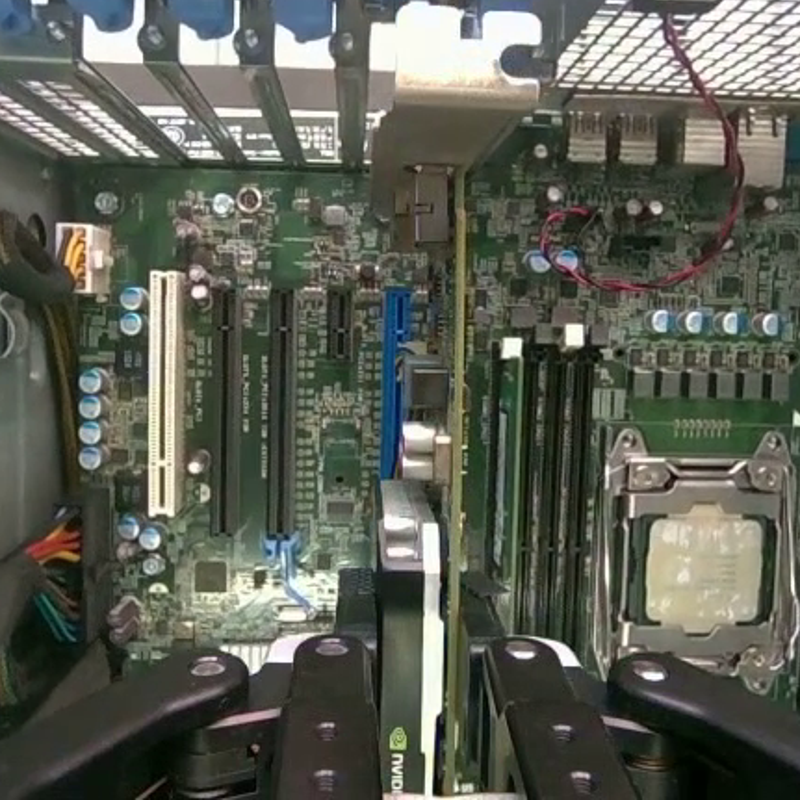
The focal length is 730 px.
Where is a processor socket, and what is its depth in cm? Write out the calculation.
Location: (706, 568)
Edge pixels: (595, 556), (794, 563)
Apparent size = √((794 − 595)² + (563 − 556)²) = 199 px
Physical size ≈ 7.6 cm
Distance = focal length × physical size ÷ apparent size = 730 × 7.6 ÷ 199 = 27.9 cm
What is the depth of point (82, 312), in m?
0.263
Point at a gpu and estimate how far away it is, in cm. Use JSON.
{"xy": [411, 557], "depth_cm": 12.8}
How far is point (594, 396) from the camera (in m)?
0.270
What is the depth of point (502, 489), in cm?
27.0
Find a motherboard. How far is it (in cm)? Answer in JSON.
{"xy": [325, 411], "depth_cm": 26.9}
